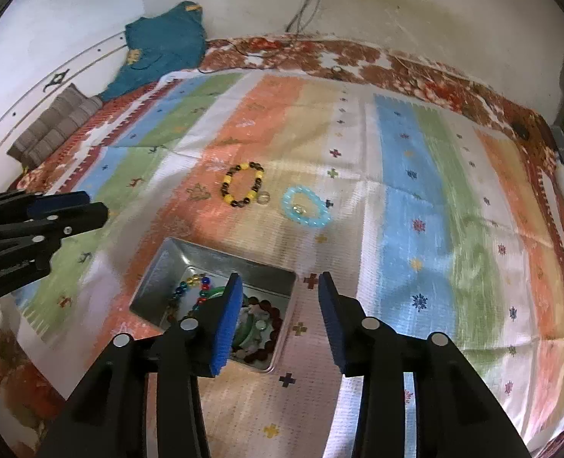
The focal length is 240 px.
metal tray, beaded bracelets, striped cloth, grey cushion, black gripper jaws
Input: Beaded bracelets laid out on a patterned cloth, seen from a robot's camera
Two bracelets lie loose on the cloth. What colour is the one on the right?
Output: Blue
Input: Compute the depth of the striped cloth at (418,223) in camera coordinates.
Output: approx. 301 mm
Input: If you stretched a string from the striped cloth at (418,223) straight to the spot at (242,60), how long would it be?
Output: approx. 780 mm
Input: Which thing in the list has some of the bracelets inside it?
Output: Tray
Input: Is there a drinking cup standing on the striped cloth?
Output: No, there isn't one.
